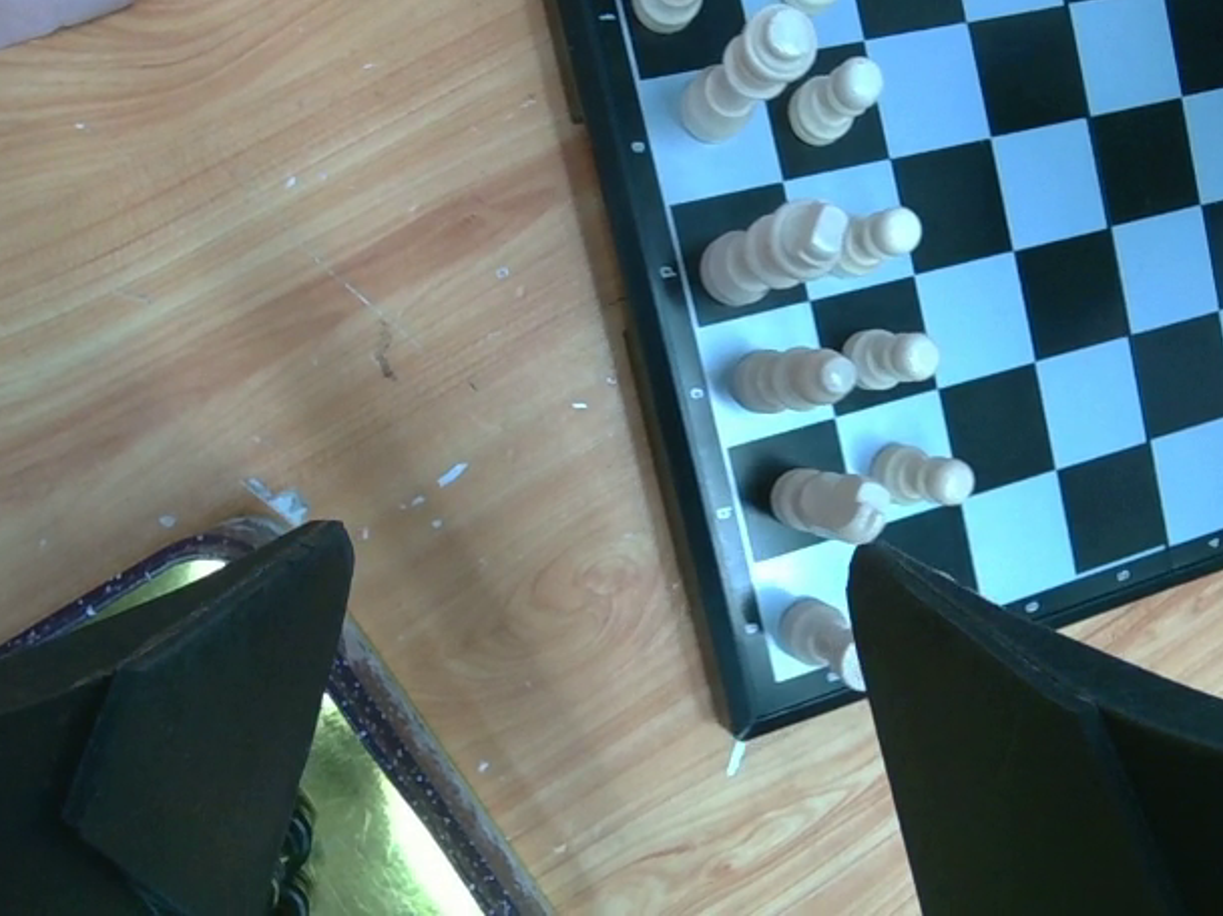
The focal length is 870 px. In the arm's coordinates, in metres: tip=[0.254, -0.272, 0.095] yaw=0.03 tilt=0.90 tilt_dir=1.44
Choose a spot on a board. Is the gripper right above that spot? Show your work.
Board: at (1149, 127)
Where the gripper would land: (535, 515)
Offset right in the image ≈ 0.171 m
Offset up in the image ≈ 0.113 m
Image right, in the arm's axes = (cos(yaw), sin(yaw)) = (cos(0.03), sin(0.03)) = (1.000, 0.030)
Image up, in the arm's axes = (-sin(yaw), cos(yaw)) = (-0.030, 1.000)
Move = offset right * image right + offset up * image up = 0.171 * (1.000, 0.030) + 0.113 * (-0.030, 1.000) = (0.168, 0.118) m
New position = tip + move = (0.254, -0.272) + (0.168, 0.118) = (0.422, -0.154) m
Length of the move = sqrt(0.168^2 + 0.118^2) = 0.205 m
Lined up (within 0.02 m)? 0.205 >= 0.02, so no
